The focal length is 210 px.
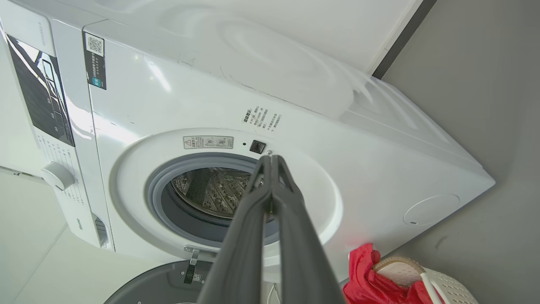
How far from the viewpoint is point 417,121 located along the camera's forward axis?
1.582ft

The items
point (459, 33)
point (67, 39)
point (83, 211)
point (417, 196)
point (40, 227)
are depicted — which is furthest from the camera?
point (40, 227)

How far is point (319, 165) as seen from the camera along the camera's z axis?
1.128ft

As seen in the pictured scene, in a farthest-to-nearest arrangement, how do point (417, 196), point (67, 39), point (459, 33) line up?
1. point (459, 33)
2. point (417, 196)
3. point (67, 39)

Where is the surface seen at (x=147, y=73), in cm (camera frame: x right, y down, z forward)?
(-14.8, -9.4, 25.0)

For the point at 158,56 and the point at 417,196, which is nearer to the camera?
the point at 158,56

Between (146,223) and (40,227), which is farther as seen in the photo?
(40,227)

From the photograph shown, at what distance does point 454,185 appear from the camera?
1.251ft

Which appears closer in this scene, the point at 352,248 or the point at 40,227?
the point at 352,248

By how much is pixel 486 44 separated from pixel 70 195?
1040 mm

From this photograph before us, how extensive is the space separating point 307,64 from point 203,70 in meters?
0.316

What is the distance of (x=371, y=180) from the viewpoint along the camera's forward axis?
36.7 centimetres

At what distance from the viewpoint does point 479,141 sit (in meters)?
0.453

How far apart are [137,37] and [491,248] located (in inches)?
27.52

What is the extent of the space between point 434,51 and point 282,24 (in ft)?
1.664

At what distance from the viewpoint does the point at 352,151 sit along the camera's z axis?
32.6 centimetres

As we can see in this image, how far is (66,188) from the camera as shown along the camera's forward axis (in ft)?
1.352

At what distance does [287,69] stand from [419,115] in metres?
0.409

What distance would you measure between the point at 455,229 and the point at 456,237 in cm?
1.7

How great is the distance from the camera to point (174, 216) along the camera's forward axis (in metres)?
0.510

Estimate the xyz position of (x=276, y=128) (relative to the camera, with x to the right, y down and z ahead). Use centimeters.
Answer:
(1.1, -3.2, 29.9)

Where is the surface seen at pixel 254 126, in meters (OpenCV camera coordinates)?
(-0.021, -0.033, 0.297)

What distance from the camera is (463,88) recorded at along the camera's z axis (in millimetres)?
519
